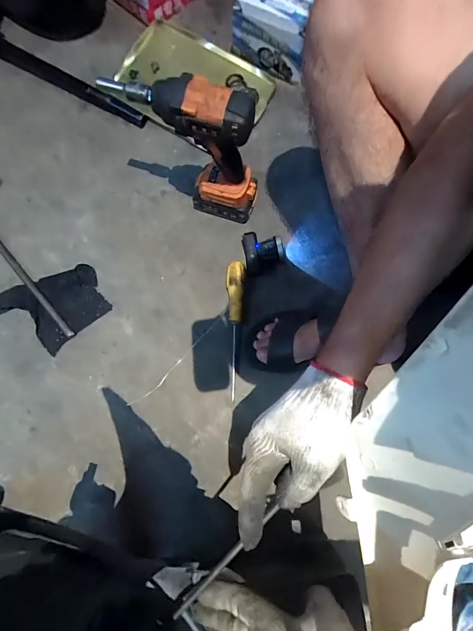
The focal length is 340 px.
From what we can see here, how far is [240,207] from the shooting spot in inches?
23.85

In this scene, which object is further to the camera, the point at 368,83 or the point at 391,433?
the point at 368,83

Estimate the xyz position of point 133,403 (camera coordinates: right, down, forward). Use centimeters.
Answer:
(-17.4, 14.9, 56.7)

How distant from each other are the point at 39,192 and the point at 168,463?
563mm

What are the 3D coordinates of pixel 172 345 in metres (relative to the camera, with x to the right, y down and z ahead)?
(-0.116, 0.054, 0.610)

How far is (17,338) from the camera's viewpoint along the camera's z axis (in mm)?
606

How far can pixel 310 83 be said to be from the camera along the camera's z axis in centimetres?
36.1

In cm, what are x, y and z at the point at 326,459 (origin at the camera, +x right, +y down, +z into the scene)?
(6.5, 10.5, 24.5)

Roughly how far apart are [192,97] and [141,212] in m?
0.30

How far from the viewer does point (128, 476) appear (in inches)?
22.21

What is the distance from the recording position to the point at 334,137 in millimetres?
360

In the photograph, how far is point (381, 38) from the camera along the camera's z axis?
0.29 m

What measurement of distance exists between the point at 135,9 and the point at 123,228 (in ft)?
1.78

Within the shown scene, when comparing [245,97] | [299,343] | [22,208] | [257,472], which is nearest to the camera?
[257,472]

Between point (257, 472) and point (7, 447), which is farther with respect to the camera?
point (7, 447)

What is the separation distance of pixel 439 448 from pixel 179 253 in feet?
1.78

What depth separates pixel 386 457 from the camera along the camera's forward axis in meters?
0.24

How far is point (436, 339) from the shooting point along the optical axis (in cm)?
15.8

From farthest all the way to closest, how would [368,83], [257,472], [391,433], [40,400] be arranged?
[40,400] → [368,83] → [257,472] → [391,433]

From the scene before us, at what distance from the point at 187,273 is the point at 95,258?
176 millimetres

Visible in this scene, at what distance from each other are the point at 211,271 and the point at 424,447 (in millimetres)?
490

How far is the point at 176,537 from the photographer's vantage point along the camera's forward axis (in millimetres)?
523

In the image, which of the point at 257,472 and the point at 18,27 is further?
the point at 18,27
